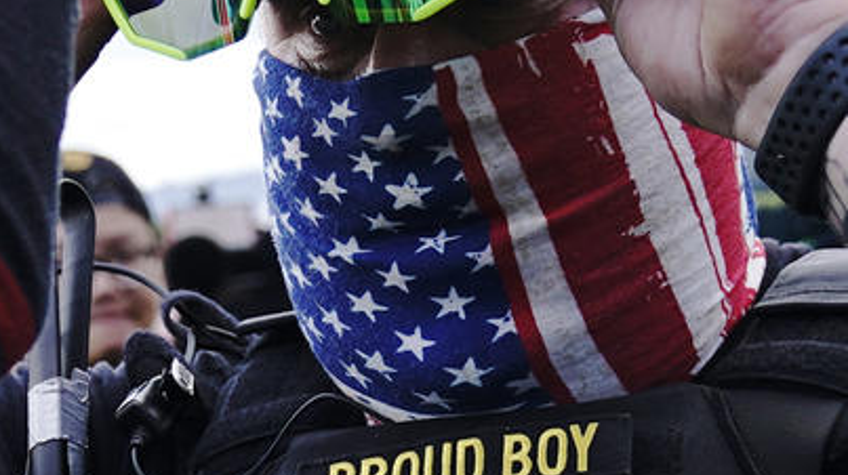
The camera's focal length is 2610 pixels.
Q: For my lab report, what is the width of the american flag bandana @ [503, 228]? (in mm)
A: 182 mm
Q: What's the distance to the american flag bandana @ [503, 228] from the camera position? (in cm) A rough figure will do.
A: 97 cm
